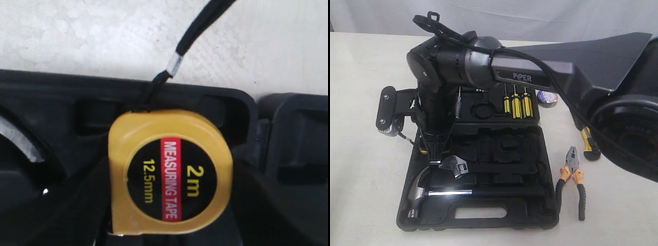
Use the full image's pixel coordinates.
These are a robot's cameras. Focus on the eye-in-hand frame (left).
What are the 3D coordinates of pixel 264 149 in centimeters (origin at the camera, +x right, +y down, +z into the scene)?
(5.5, 2.0, 13.9)

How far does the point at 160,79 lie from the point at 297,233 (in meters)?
0.085

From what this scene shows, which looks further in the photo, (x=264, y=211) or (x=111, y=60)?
(x=111, y=60)

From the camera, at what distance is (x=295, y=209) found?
7.5 cm

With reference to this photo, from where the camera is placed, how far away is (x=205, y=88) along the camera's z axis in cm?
12.8

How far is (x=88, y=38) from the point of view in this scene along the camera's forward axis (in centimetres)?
14.0

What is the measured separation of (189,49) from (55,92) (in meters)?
0.079

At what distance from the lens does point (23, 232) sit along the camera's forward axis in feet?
0.184

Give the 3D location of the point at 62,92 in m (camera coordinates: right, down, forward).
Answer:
(-0.046, -0.009, 0.115)

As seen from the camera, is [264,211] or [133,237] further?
[133,237]

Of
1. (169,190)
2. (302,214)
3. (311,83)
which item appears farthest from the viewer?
(311,83)

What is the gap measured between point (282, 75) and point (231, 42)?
0.040 metres

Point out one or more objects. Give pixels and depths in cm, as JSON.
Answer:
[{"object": "yellow tape measure", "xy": [171, 172], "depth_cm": 11.4}]

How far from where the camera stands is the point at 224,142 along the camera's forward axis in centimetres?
11.3

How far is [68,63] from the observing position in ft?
0.464

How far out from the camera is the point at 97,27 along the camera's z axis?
0.459 feet

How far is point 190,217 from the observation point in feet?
0.384

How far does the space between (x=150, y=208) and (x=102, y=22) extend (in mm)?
100
